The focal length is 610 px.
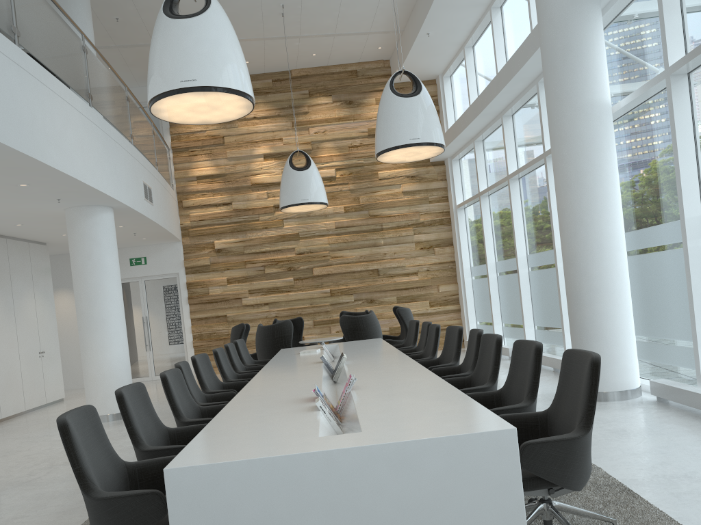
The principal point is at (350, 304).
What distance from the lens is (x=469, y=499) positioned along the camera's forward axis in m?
2.58

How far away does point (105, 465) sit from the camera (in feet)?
9.81

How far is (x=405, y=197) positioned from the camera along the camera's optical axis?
45.3 feet

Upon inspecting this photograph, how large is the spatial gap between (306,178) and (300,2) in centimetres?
317

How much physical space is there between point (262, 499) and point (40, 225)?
889 centimetres

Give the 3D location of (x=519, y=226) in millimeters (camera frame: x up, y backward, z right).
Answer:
(1337, -10406, 2892)

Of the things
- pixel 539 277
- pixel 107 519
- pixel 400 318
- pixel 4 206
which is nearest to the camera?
pixel 107 519

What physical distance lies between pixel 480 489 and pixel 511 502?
5.8 inches

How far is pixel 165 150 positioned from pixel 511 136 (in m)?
7.29

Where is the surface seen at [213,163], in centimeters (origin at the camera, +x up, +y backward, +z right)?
(321, -1380, -311)

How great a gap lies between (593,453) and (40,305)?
33.6 feet

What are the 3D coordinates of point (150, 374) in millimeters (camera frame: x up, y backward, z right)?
(-1604, -13940, -4598)

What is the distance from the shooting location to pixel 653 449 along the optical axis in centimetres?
455

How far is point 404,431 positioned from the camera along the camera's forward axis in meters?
2.74

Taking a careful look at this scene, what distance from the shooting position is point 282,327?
9581mm

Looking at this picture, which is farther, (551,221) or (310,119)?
(310,119)

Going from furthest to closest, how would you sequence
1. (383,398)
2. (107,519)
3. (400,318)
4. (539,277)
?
(400,318), (539,277), (383,398), (107,519)

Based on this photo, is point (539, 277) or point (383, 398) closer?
point (383, 398)

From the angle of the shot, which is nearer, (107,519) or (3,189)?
(107,519)

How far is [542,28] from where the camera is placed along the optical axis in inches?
261

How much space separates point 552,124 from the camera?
6.63 m

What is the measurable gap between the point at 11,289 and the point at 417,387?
9067 mm

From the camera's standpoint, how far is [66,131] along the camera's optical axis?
6890mm
